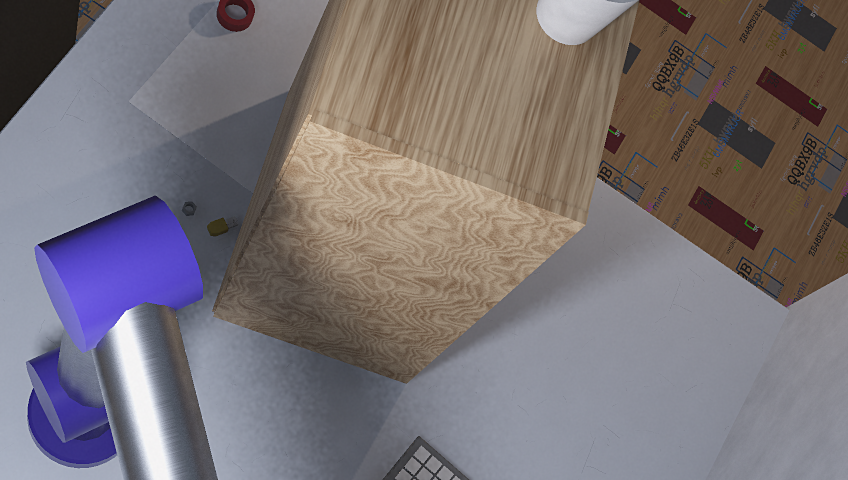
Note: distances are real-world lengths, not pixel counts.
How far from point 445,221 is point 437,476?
536mm

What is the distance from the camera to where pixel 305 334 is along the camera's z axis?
173.3 centimetres

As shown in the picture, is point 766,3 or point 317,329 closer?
point 317,329

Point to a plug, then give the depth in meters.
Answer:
(221, 226), 1.792 meters

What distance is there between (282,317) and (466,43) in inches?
21.22

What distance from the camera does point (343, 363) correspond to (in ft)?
5.88

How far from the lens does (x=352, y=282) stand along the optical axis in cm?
153.1

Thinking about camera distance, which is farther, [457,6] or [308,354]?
[308,354]

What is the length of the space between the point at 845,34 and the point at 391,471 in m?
1.81

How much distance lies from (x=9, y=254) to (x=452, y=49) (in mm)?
717

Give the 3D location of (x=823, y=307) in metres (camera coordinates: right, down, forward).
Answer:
(0.527, 0.089, 1.874)

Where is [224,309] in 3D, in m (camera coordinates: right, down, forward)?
(-0.243, 0.085, 1.728)

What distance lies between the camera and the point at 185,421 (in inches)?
44.97

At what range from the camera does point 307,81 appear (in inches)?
57.11

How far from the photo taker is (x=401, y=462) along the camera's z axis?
5.761 ft

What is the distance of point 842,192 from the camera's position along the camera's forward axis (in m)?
2.96

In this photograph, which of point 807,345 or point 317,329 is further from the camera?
point 807,345

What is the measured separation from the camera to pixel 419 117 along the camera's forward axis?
1.24 m
